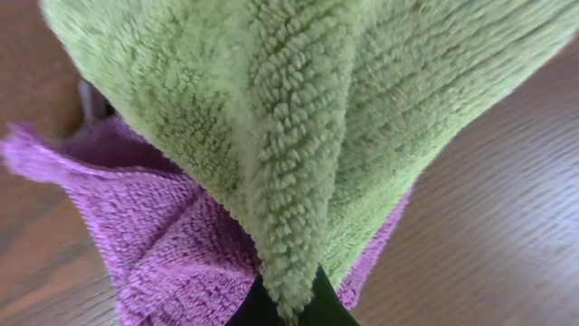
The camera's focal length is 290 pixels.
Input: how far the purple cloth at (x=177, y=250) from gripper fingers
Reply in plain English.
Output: I'd put it at 2.0 in.
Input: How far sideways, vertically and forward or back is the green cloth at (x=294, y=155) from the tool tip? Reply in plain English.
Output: I'd say 0.1 in to the right, 1.6 in up and 0.1 in back.
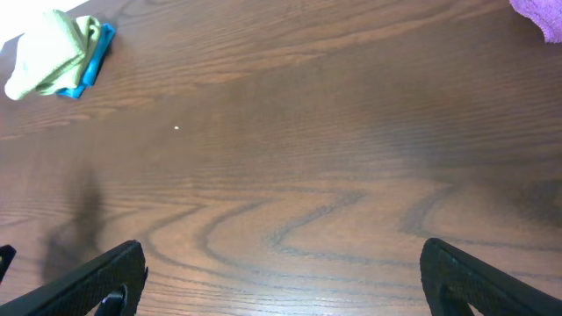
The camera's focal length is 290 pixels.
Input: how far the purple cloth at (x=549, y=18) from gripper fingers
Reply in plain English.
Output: I'd put it at 12.8 in.
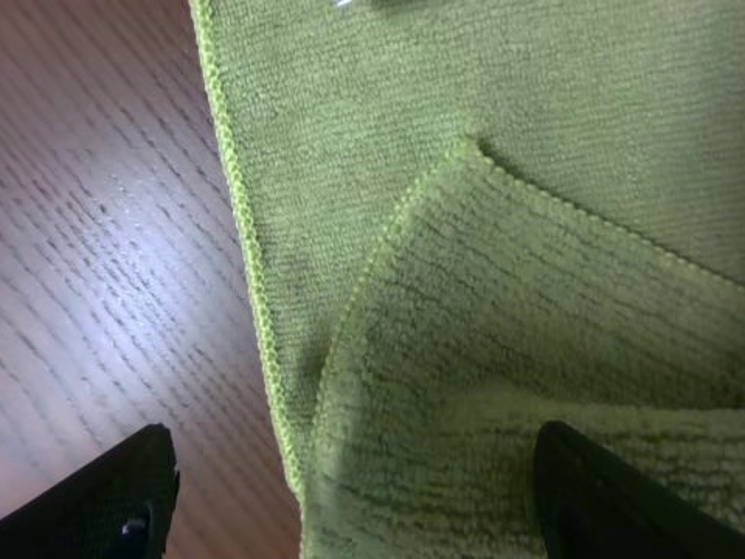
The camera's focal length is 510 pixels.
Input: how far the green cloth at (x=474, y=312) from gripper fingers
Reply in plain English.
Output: I'd put it at 1.8 in.
